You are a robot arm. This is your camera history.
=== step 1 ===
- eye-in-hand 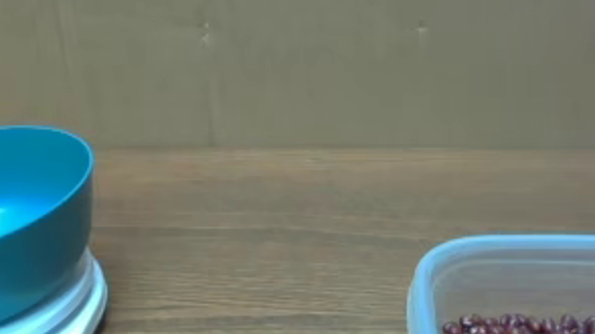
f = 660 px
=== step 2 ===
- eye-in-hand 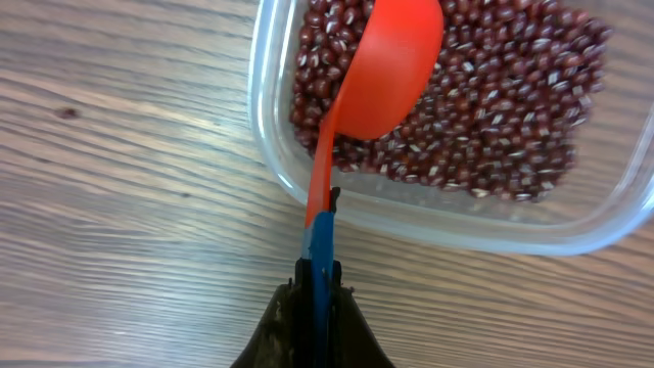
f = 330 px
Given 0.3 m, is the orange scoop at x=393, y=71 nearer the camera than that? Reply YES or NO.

YES.

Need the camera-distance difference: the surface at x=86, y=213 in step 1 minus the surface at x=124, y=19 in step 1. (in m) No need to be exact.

-0.25 m.

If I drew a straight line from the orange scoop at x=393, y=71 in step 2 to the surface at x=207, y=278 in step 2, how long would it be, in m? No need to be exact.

0.16 m.

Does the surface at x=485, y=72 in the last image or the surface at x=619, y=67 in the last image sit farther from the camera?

The surface at x=619, y=67 in the last image.

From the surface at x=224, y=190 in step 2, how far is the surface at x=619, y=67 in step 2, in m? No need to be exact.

0.24 m.

